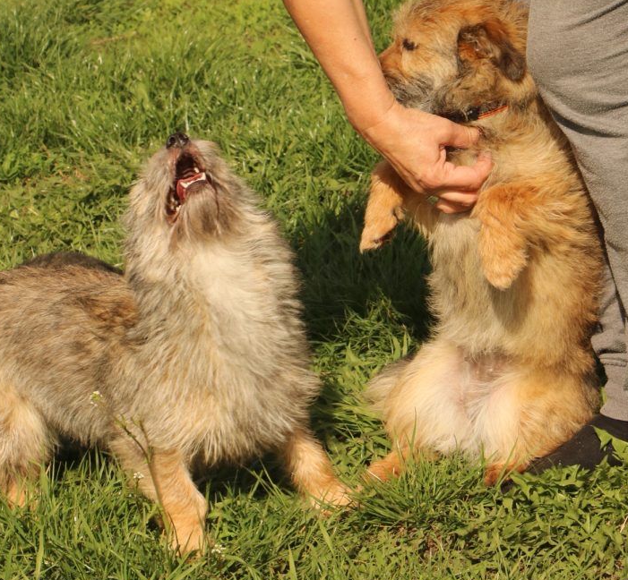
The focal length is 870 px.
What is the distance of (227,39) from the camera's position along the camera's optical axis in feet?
17.2

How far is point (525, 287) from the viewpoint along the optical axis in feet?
10.1

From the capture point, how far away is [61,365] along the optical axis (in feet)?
10.1

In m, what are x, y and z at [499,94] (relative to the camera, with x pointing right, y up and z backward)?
(0.64, 0.68, -2.99)

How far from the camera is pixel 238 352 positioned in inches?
111

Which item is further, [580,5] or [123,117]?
[123,117]

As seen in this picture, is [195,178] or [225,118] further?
[225,118]

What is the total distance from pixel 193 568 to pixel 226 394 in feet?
1.80

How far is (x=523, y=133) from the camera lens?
9.76ft

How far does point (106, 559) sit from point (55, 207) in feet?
7.46

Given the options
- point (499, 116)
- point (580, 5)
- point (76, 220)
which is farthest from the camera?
point (76, 220)

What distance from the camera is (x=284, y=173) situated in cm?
435

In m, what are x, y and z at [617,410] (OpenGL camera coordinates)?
(1.09, -0.43, -3.12)

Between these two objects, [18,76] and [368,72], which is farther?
[18,76]

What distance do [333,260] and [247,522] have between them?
4.69 feet

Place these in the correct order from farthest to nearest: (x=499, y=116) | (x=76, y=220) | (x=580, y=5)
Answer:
1. (x=76, y=220)
2. (x=499, y=116)
3. (x=580, y=5)

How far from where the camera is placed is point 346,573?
2754 mm

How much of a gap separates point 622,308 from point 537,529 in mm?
837

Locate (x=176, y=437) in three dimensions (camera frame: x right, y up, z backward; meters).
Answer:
(-0.45, -0.48, -2.83)

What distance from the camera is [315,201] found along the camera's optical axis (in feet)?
13.8

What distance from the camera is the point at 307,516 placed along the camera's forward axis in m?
2.93

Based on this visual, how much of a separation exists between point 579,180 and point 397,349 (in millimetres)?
1137

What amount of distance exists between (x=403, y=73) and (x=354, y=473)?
1.50m
